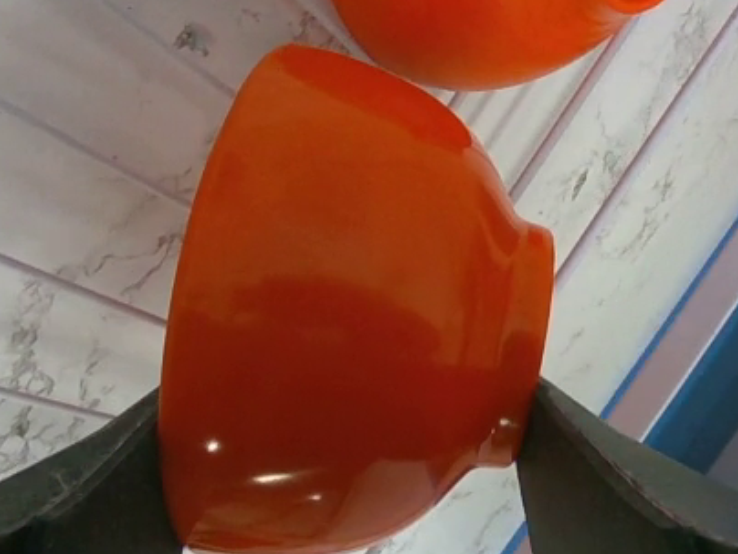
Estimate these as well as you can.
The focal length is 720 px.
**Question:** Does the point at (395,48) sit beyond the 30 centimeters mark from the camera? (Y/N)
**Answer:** N

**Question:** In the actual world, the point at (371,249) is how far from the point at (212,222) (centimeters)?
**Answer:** approx. 2.5 centimeters

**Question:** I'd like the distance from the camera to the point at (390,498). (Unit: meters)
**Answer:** approx. 0.121 meters

